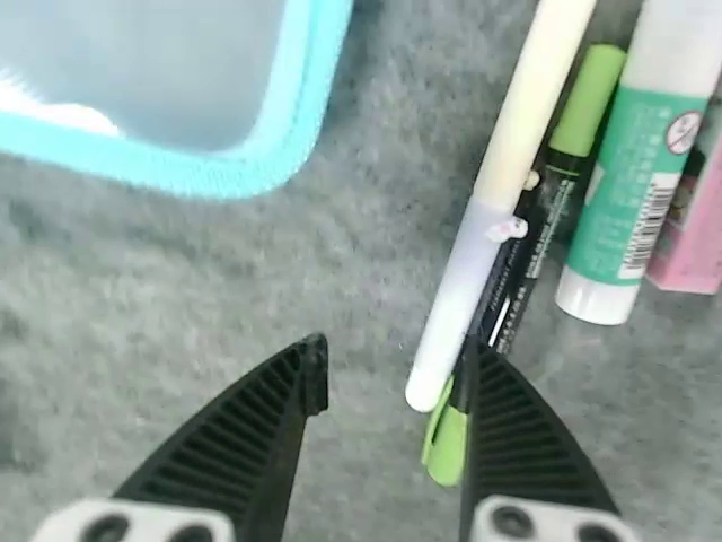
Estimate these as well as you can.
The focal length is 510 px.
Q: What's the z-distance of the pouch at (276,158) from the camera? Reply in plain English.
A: Looking through the camera, the pouch at (276,158) is about 12.0 centimetres away.
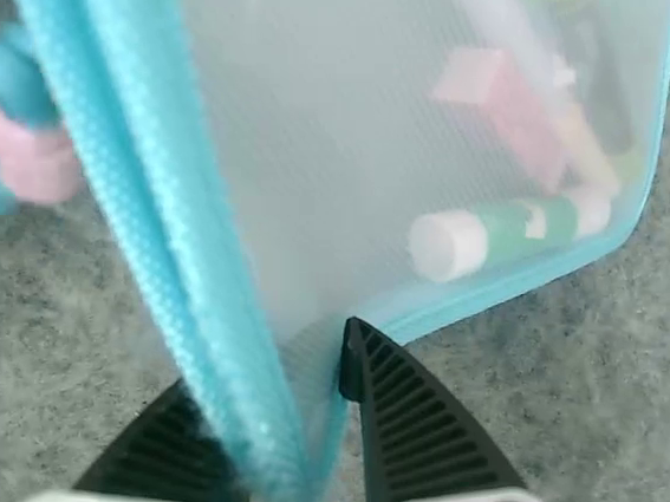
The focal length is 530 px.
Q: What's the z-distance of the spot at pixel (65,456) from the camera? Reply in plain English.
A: Looking through the camera, the spot at pixel (65,456) is about 19.2 centimetres away.
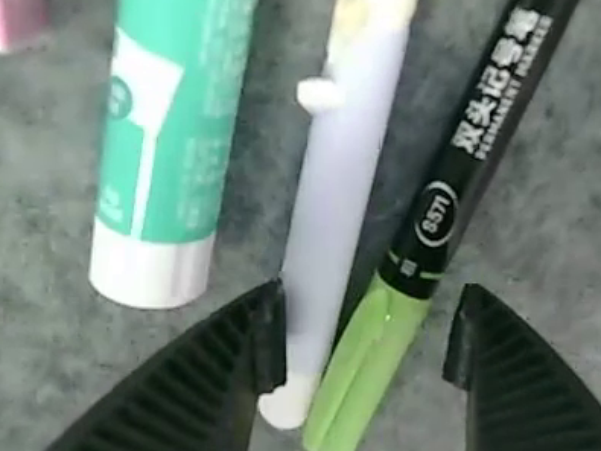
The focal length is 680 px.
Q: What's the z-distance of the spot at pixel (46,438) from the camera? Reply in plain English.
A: Looking through the camera, the spot at pixel (46,438) is about 15.1 centimetres away.
